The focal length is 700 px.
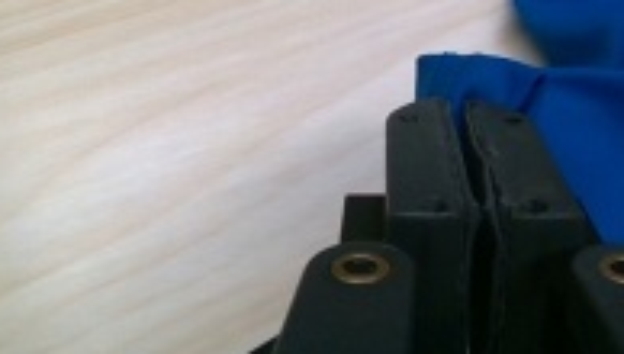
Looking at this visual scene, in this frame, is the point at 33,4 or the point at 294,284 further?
the point at 33,4

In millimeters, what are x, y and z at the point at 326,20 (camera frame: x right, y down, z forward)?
(4, -41, 180)

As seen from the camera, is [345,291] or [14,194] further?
[14,194]

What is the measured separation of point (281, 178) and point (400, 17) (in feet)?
0.18

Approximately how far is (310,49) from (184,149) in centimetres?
4.0

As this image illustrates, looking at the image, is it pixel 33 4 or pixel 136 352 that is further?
pixel 33 4

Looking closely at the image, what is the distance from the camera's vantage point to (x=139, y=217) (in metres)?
0.16

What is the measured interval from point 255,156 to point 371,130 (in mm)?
28

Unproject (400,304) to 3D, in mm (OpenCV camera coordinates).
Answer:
(9, 13, 70)

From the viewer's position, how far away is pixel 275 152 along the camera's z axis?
16.7 cm

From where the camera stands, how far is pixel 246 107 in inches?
6.77

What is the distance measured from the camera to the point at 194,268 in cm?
15.8

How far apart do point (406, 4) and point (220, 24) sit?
0.160 ft

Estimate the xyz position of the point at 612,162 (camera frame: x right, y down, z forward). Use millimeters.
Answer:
(70, -3, 156)

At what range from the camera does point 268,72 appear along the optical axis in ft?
0.57

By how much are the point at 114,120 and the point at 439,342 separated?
4.47 inches

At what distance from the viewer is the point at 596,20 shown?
169mm

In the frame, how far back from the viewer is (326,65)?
0.17 m

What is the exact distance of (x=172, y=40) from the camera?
180 mm

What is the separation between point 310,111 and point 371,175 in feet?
0.07

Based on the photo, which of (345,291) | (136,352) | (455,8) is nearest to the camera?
(345,291)

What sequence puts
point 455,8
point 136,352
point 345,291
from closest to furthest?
point 345,291 → point 136,352 → point 455,8

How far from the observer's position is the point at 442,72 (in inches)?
6.41
